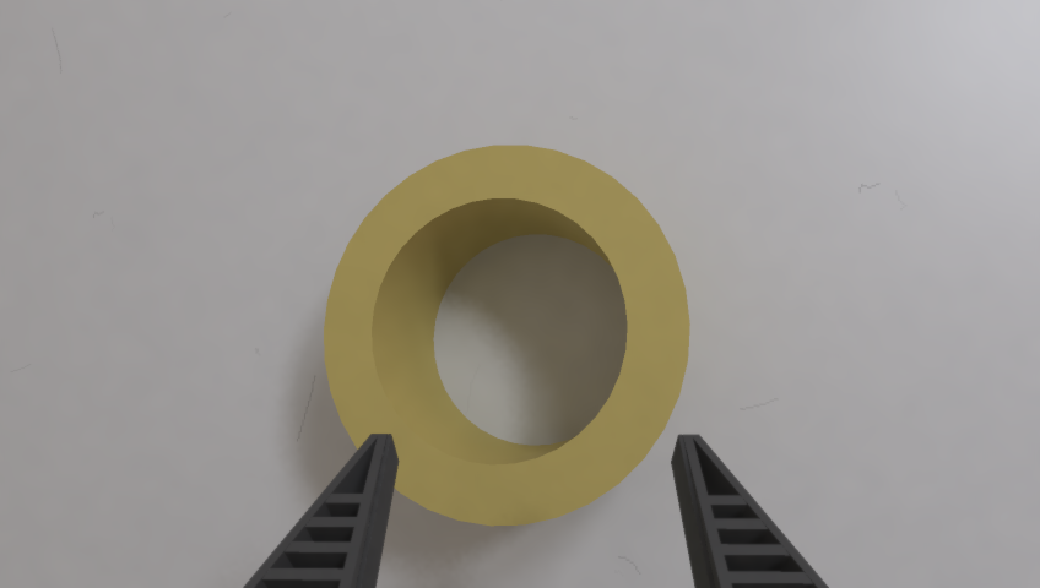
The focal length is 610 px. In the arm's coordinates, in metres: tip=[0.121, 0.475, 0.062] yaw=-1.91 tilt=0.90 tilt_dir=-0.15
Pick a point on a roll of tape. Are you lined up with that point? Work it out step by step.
Roll of tape: pixel (410, 293)
Spot straight below the gripper: (601, 414)
Gap right in the image ≈ -0.060 m
Gap up in the image ≈ 0.041 m
Image right, in the arm's axes = (cos(yaw), sin(yaw)) = (cos(-1.91), sin(-1.91)) = (-0.333, -0.943)
Image up, in the arm's axes = (-sin(yaw), cos(yaw)) = (0.943, -0.333)
Move = gap right × image right + gap up × image up = -0.060 × (-0.333, -0.943) + 0.041 × (0.943, -0.333) = (0.059, 0.043) m
Goal = tip + move = (0.121, 0.475) + (0.059, 0.043) = (0.180, 0.518) m
Distance to move = √(0.059² + 0.043²) = 0.073 m
Lined up (within 0.02 m)? 0.073 ≥ 0.02, so no
